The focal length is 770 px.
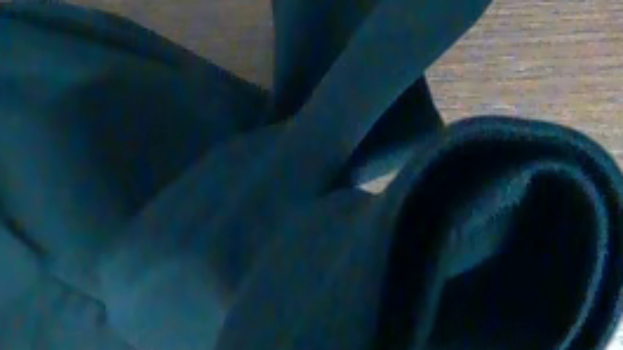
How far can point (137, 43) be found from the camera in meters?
0.34

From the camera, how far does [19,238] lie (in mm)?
321

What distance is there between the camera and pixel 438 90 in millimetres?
339

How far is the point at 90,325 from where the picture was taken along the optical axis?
0.33 m

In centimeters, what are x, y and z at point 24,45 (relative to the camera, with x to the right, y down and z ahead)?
(-12.7, -5.7, 33.1)

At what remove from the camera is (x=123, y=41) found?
0.34 meters

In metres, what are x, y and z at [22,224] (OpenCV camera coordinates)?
(-0.124, 0.021, 0.320)

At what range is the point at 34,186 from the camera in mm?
319

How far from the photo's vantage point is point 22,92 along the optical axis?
32.8 cm

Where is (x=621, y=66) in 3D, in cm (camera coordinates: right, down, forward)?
(13.3, -4.7, 33.7)

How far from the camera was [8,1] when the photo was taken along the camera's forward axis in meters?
0.34

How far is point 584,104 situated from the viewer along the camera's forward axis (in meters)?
0.34
